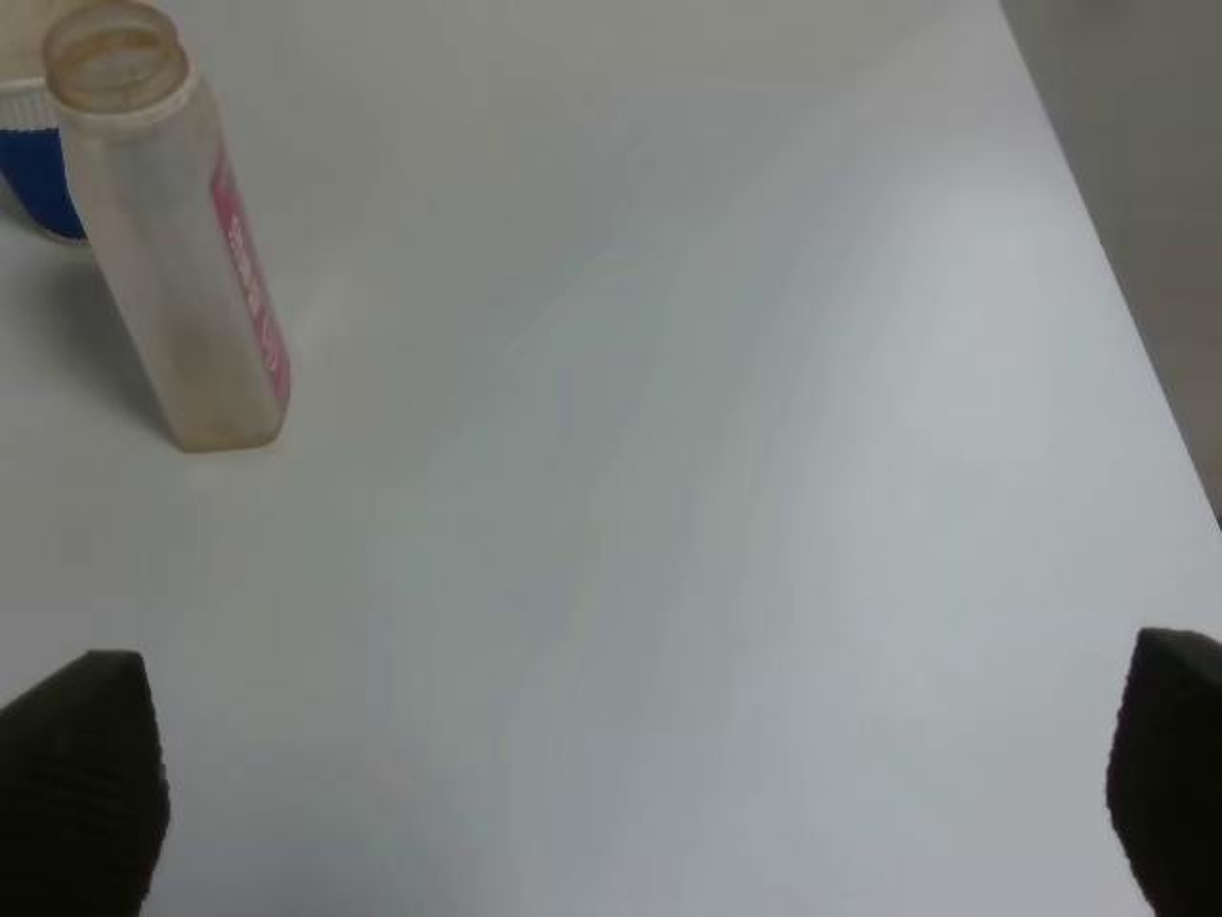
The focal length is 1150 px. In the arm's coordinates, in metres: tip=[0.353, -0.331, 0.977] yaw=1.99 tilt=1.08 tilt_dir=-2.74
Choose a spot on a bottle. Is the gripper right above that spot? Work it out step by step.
Bottle: pixel (172, 249)
Spot straight below the gripper: below the image
Gap right in the image ≈ -0.129 m
Gap up in the image ≈ 0.219 m
Image right, in the arm's axes = (cos(yaw), sin(yaw)) = (cos(1.99), sin(1.99)) = (-0.407, 0.913)
Image up, in the arm's axes = (-sin(yaw), cos(yaw)) = (-0.913, -0.407)
Move = gap right × image right + gap up × image up = -0.129 × (-0.407, 0.913) + 0.219 × (-0.913, -0.407) = (-0.147, -0.207) m
New position = tip + move = (0.353, -0.331) + (-0.147, -0.207) = (0.206, -0.538) m
Length of the move = √((-0.147)² + (-0.207)²) = 0.254 m
Lined up (within 0.02 m)? 0.254 ≥ 0.02, so no
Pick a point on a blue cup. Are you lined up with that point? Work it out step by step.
Blue cup: pixel (29, 165)
Spot straight below the gripper: below the image
Gap right in the image ≈ -0.218 m
Gap up in the image ≈ 0.321 m
Image right, in the arm's axes = (cos(yaw), sin(yaw)) = (cos(1.99), sin(1.99)) = (-0.407, 0.913)
Image up, in the arm's axes = (-sin(yaw), cos(yaw)) = (-0.913, -0.407)
Move = gap right × image right + gap up × image up = -0.218 × (-0.407, 0.913) + 0.321 × (-0.913, -0.407) = (-0.204, -0.330) m
New position = tip + move = (0.353, -0.331) + (-0.204, -0.330) = (0.149, -0.661) m
Length of the move = √((-0.204)² + (-0.330)²) = 0.388 m
Lined up (within 0.02 m)? 0.388 ≥ 0.02, so no
